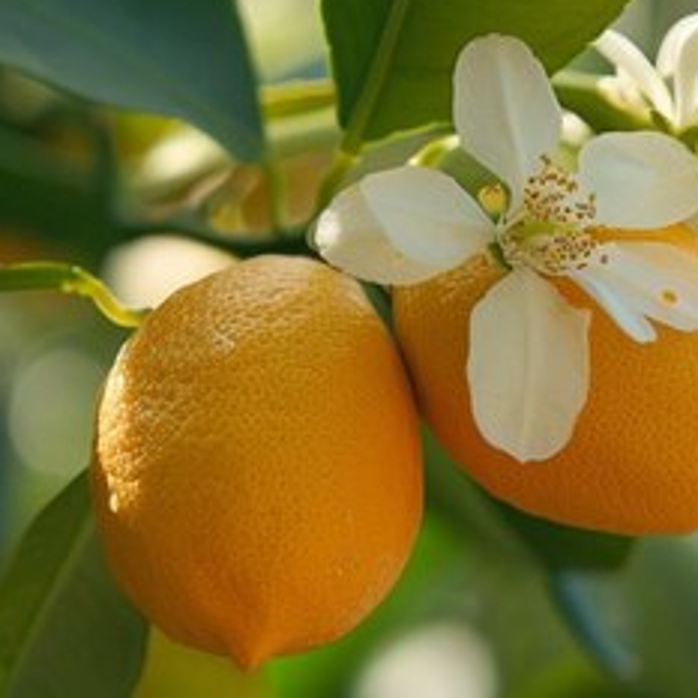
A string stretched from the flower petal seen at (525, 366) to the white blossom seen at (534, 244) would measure 23 millimetres.
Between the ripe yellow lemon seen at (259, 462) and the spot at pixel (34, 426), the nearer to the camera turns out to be the ripe yellow lemon seen at (259, 462).
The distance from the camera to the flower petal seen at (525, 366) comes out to 512 millimetres.
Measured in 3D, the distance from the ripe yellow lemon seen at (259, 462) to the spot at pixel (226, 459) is 5 millimetres.
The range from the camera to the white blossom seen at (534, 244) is 528 millimetres.
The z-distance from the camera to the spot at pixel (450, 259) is 528 millimetres.
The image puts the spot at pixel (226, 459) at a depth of 510 millimetres.
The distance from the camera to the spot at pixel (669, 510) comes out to 522 millimetres.
